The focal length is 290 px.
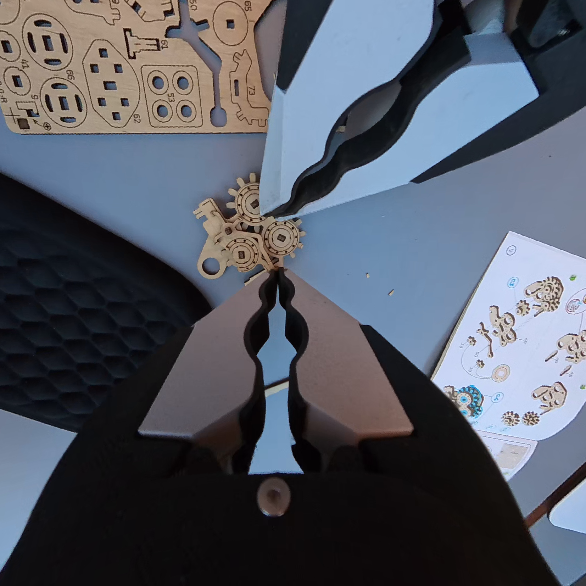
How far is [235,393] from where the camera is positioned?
0.237 ft

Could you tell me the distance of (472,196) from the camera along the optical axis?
0.575 feet

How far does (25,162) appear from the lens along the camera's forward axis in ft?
0.438

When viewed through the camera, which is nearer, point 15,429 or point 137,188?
point 137,188

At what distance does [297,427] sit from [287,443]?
17.5cm

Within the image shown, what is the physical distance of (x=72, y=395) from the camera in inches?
6.40

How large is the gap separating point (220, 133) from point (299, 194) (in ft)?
0.177

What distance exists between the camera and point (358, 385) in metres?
0.076

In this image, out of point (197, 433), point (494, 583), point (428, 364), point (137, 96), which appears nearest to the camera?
point (494, 583)

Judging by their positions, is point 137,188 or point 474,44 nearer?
point 474,44

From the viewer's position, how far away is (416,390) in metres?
0.075

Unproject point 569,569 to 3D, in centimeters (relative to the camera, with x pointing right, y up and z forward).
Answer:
(34.8, -35.0, 37.1)

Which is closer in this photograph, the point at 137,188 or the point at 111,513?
the point at 111,513

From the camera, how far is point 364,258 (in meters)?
0.179

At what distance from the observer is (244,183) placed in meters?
0.149

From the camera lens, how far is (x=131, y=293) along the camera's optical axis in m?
0.146

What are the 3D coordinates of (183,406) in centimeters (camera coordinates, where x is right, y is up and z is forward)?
(-2.7, -2.8, 6.9)

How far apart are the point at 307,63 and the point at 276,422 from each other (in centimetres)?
21.2

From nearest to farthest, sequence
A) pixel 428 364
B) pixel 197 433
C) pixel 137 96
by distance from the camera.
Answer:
pixel 197 433 → pixel 137 96 → pixel 428 364

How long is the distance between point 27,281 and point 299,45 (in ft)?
0.520

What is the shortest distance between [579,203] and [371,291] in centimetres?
13.8

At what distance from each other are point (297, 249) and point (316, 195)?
0.051m

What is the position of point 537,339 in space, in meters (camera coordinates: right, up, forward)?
(0.181, -0.035, 0.220)
